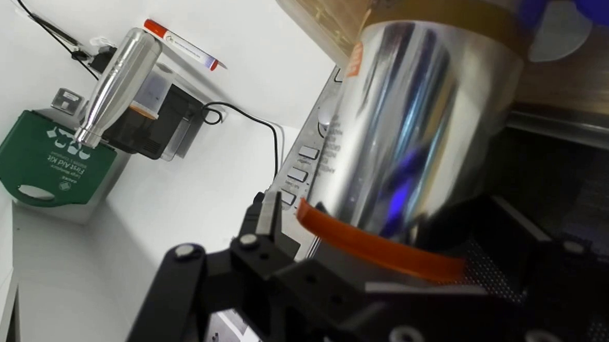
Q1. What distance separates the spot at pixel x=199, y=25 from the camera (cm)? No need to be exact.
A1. 53 cm.

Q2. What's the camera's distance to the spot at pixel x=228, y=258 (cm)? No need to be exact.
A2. 11 cm.

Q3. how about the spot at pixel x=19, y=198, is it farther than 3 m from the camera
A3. No.

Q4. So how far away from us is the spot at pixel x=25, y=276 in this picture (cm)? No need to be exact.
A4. 94 cm.

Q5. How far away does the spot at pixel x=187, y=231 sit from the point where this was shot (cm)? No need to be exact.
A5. 101 cm.

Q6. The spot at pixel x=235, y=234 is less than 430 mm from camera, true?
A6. No.

